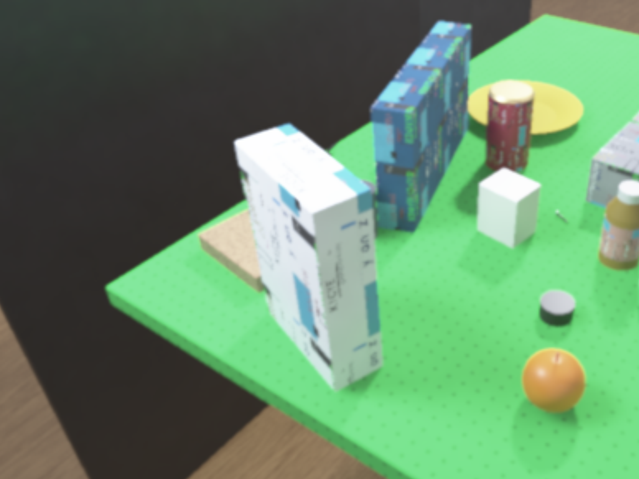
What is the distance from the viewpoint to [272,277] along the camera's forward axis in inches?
29.18

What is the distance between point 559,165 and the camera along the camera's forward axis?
99.8 centimetres

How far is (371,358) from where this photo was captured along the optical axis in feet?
2.31

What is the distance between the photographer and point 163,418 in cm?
158.8

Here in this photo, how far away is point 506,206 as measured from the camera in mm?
827

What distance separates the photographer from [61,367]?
4.388ft

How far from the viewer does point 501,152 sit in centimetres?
96.9

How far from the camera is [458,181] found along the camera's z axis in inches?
38.89

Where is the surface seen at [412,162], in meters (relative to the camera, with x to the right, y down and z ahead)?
(0.115, -0.094, 0.834)

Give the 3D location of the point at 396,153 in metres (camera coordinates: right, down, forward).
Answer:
(0.095, -0.104, 0.837)

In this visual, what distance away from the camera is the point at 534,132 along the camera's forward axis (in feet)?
3.42
